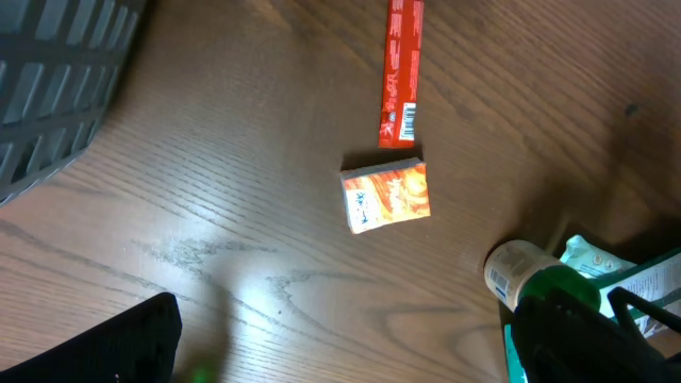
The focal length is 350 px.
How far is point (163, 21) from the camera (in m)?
0.260
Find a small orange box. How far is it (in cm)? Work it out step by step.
Location: (384, 187)
Edges: (346, 203), (427, 187)
Size in pixels = √((427 − 346)² + (203 − 187)²) = 83 px
Physical size ≈ 7.3 cm
Depth = focal length × physical size / size in pixels = 350 × 7.3 / 83 = 30.8 cm
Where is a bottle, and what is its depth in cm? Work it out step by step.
Location: (524, 272)
Edges: (484, 276), (580, 275)
Size in pixels = √((580 − 484)² + (276 − 275)²) = 96 px
Physical size ≈ 8.6 cm
Depth = focal length × physical size / size in pixels = 350 × 8.6 / 96 = 31.4 cm
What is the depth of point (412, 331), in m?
0.381
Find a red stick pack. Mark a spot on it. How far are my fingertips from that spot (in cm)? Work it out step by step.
Where the fingertips would meet: at (339, 314), depth ≈ 9.5 cm
Red stick pack: at (396, 78), depth ≈ 29.3 cm
Ahead = object depth − fingertip depth = 29.3 − 9.5 = 19.8 cm
Right of the fingertips ≈ 4.6 cm
Down from the fingertips ≈ -13.0 cm
Straight-line distance = √(ahead² + right² + down²) = √(19.8² + 4.6² + (-13.0)²) = 24.1 cm
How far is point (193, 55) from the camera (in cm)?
27.0
